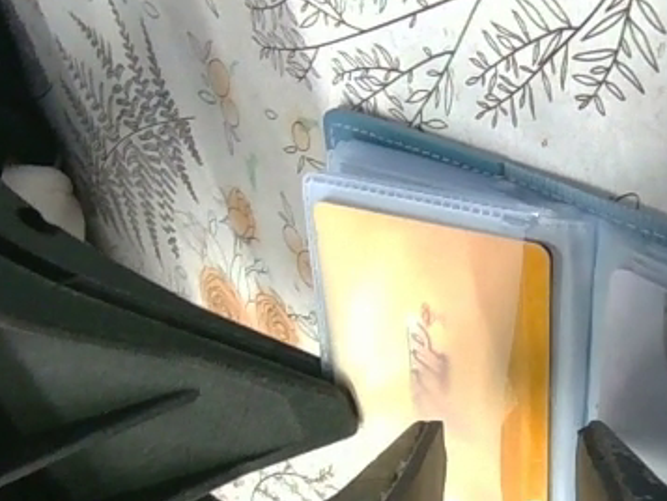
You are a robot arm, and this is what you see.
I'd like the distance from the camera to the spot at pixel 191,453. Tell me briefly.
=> Roughly 8 inches from the viewpoint.
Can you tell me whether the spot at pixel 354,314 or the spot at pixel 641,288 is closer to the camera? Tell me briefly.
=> The spot at pixel 641,288 is closest.
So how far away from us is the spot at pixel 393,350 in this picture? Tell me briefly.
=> The camera is 7 inches from the spot at pixel 393,350.
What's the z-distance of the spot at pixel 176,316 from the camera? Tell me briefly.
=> It's roughly 7 inches from the lens.
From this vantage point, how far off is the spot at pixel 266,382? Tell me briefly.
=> Close to 7 inches.
